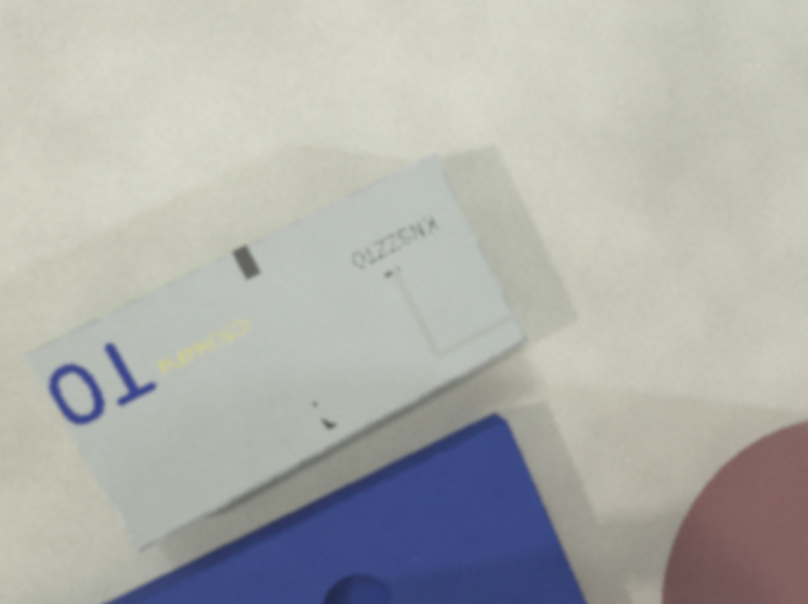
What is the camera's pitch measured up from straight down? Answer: 9 deg.
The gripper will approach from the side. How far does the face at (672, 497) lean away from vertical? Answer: 90 deg.
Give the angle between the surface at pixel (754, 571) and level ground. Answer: 86 deg.
